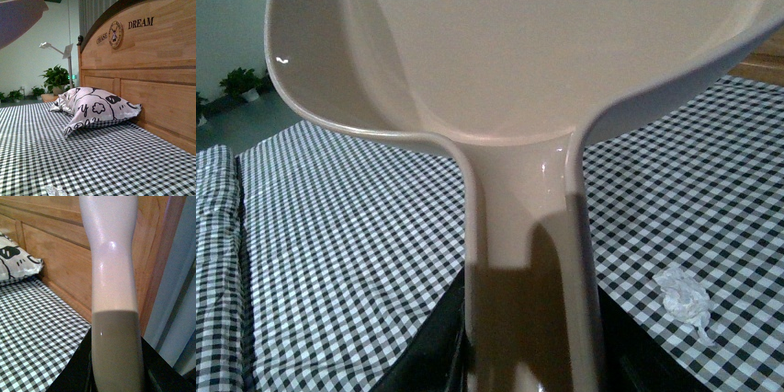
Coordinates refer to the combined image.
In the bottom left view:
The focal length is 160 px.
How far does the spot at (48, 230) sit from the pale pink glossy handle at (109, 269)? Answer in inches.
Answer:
The distance is about 23.0 inches.
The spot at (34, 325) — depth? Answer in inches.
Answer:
The depth is 21.4 inches.
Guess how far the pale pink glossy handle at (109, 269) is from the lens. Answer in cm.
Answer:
The depth is 8.6 centimetres.
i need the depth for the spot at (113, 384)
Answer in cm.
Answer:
Close to 6.6 centimetres.
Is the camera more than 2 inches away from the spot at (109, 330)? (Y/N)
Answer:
Y
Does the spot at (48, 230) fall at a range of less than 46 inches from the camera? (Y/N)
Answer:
Y
